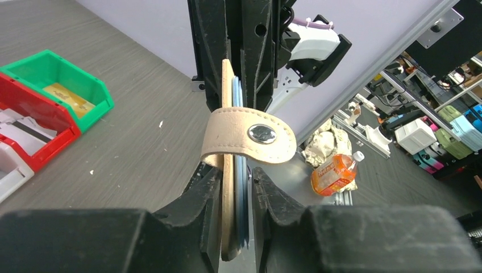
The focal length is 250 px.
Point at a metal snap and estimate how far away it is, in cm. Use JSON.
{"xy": [258, 137], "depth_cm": 12.7}
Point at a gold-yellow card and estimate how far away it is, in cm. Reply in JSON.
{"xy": [67, 95], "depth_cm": 60.0}
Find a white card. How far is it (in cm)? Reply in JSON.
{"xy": [23, 128], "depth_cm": 49.2}
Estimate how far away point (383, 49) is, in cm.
72.6
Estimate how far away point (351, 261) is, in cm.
2.9
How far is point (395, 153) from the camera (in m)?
4.047
